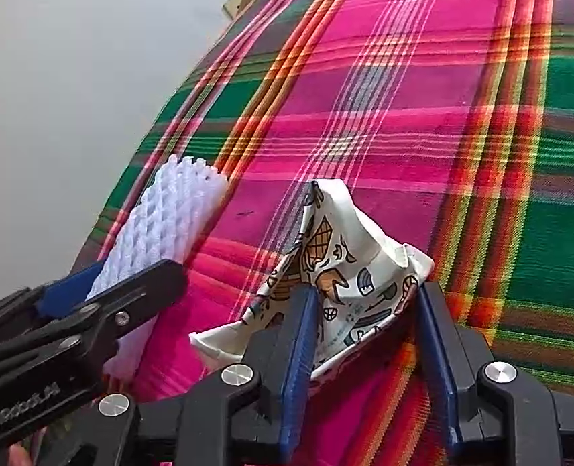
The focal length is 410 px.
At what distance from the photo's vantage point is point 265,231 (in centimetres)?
18.0

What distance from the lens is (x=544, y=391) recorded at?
2.55 inches

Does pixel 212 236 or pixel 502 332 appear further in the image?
pixel 212 236

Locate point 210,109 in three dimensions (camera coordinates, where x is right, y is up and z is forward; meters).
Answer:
(-0.054, 0.082, 0.269)

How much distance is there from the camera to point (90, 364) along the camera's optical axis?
0.116m

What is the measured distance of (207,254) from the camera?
7.69 inches

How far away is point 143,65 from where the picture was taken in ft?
3.457

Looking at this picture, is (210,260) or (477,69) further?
(210,260)

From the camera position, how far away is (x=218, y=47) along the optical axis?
12.86 inches

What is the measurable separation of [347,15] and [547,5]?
0.417ft

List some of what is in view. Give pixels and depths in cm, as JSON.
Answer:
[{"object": "crumpled printed wrapper", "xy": [345, 279], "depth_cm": 12.0}]

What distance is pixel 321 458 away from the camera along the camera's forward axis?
0.385 ft

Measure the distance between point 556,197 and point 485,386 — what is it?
0.075 metres

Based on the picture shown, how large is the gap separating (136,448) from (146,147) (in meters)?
0.264

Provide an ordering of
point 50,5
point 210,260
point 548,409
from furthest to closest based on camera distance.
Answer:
point 50,5 > point 210,260 > point 548,409

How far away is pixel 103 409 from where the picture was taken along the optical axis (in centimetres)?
7.3

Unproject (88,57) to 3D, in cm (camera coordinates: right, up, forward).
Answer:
(-54.8, 44.1, 94.2)

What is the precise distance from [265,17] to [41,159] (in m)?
0.889
